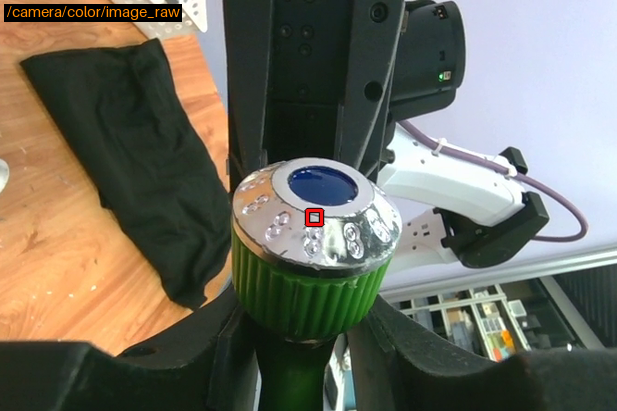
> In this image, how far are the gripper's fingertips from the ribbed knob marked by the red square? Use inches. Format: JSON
{"estimate_in": 2.6}
